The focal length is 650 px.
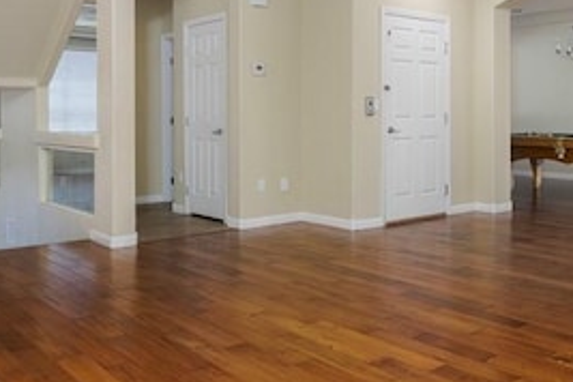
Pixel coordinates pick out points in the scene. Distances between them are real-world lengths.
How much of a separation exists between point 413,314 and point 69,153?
3913 mm

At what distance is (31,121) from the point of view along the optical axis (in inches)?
287

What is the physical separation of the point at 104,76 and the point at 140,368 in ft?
10.5

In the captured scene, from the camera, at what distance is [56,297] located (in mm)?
4057

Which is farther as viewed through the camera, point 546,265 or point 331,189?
point 331,189

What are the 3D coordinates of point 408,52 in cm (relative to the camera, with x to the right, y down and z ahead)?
(126, -143, 646)

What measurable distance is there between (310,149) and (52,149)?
2584mm

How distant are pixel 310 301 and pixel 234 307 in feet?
1.46

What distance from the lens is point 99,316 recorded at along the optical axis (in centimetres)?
367

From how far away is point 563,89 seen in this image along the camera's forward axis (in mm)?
10556

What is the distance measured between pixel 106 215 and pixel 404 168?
2931 mm

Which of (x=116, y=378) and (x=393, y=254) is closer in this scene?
(x=116, y=378)

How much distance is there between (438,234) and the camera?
592 centimetres

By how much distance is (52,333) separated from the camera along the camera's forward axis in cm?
340

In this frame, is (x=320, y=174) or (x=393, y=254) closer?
(x=393, y=254)

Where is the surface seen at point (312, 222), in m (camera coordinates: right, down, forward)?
(0.27, 0.29, 6.56)

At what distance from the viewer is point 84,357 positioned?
10.1 ft

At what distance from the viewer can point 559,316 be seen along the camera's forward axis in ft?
11.6

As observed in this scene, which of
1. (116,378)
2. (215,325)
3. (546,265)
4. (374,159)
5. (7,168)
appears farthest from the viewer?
(7,168)

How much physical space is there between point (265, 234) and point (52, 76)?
3151 millimetres

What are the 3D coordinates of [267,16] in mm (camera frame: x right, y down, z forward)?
(-186, -1739, 6266)

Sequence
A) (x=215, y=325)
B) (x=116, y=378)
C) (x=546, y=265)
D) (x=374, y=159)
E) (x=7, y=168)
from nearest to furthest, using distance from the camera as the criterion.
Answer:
(x=116, y=378)
(x=215, y=325)
(x=546, y=265)
(x=374, y=159)
(x=7, y=168)

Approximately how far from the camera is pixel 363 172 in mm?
6183
